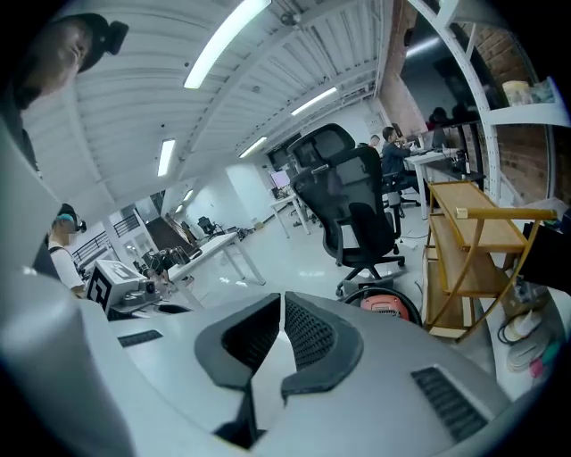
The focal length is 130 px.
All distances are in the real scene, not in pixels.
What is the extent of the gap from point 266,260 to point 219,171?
3602 mm

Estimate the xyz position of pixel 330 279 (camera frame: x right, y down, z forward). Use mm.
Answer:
(485, 554, 1277)

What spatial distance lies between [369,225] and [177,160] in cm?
416.1

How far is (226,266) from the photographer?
2.785 metres

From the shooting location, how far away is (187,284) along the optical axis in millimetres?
2719

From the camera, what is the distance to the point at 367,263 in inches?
30.33

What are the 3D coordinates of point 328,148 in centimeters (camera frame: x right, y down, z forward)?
(21.4, -35.8, 56.4)

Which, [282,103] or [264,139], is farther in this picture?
[264,139]

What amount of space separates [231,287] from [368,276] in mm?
1849

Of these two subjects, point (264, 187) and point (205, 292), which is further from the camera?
point (264, 187)

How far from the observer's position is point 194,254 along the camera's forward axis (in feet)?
4.077

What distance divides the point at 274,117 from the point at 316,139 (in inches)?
149.37

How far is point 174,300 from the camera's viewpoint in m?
2.226

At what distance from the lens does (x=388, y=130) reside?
1.316 metres

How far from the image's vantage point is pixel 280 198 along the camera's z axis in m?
2.566

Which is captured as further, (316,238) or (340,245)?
(316,238)

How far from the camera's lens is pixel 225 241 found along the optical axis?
1.392 meters

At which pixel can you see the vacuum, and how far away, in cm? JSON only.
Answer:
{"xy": [386, 306], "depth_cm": 41.7}
